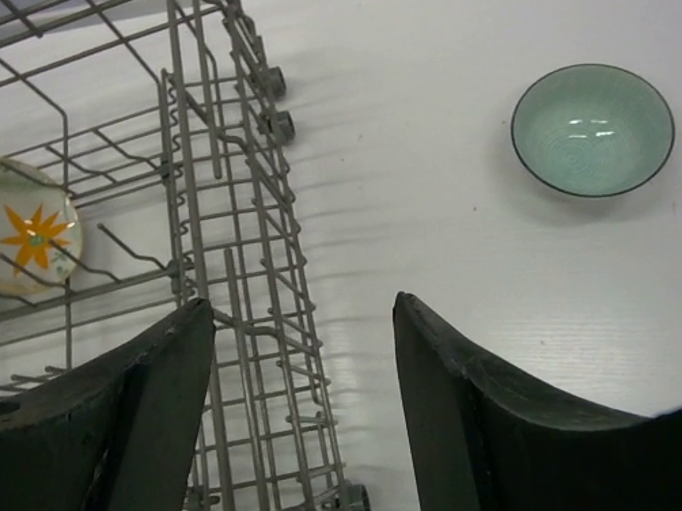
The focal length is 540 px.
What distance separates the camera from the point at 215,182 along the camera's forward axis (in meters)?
0.493

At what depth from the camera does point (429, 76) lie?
0.502 metres

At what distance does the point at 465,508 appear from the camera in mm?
81

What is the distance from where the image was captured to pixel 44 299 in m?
0.485

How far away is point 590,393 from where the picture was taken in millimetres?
401

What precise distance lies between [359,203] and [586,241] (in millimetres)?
188

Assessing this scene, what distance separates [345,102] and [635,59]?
0.843ft

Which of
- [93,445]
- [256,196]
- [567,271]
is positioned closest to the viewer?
[93,445]

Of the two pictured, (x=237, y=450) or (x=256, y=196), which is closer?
(x=256, y=196)

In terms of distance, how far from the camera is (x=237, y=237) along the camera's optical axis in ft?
1.521

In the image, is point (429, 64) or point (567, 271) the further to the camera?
point (429, 64)

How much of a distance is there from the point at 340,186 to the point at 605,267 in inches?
8.96

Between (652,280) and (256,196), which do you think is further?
(652,280)

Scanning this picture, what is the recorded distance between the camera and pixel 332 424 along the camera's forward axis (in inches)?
16.10

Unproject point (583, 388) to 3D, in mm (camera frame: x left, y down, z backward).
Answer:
(-178, 97, -403)

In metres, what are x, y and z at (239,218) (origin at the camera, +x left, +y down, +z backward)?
(0.091, -0.034, -0.478)

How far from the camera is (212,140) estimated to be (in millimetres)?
303

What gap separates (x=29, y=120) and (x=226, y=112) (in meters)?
0.245

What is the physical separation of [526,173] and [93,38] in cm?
49.3

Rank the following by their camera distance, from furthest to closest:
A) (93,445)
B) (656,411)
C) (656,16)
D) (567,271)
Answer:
(656,16) > (567,271) > (656,411) > (93,445)

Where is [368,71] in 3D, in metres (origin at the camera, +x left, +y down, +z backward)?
(-0.027, -0.179, -0.517)

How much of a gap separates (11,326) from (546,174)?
0.490 meters

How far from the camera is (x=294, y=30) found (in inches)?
21.57
